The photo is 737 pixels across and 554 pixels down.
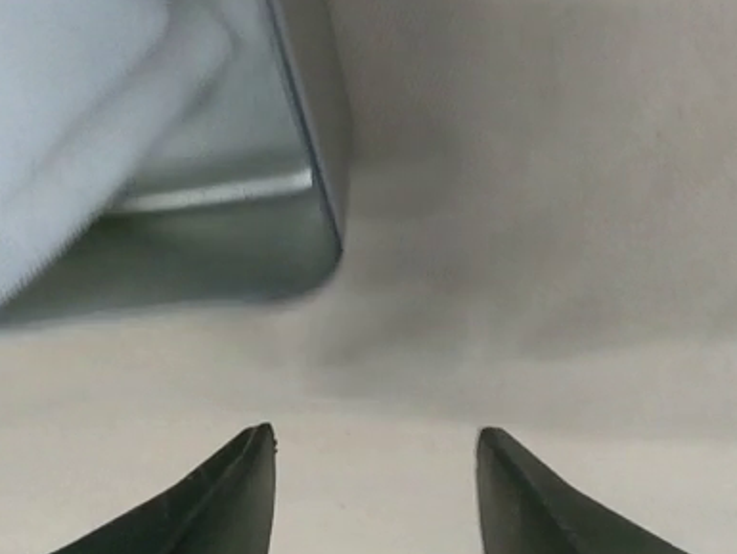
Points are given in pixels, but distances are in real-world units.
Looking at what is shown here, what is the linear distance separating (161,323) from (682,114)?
0.353ft

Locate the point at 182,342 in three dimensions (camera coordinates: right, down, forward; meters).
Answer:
(-0.041, 0.014, 0.165)

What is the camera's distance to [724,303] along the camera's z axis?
0.486 feet

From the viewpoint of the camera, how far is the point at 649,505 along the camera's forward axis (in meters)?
0.207

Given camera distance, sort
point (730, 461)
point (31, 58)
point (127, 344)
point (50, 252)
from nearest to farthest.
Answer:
point (31, 58), point (50, 252), point (127, 344), point (730, 461)

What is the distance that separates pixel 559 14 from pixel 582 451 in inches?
4.62

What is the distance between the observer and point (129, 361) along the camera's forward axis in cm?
17.1

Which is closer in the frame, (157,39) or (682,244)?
(157,39)

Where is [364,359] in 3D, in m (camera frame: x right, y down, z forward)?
(-0.001, 0.018, 0.166)

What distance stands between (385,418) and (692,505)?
96 mm

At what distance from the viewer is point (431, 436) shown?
187 millimetres

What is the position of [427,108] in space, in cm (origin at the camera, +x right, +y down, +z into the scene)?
(0.9, -2.6, 12.1)

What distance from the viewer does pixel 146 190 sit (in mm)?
135

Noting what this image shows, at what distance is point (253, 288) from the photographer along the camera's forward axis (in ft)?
0.377

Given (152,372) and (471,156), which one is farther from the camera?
(152,372)

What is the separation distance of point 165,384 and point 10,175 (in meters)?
0.076

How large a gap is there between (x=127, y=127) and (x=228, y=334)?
2.34 inches

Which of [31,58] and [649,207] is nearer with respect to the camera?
[31,58]

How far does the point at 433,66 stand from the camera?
0.380ft

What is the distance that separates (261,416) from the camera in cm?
18.4

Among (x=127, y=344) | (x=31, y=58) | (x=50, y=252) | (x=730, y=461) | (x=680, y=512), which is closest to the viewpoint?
(x=31, y=58)

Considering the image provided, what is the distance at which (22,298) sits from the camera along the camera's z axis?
0.127m

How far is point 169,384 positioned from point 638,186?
112 millimetres
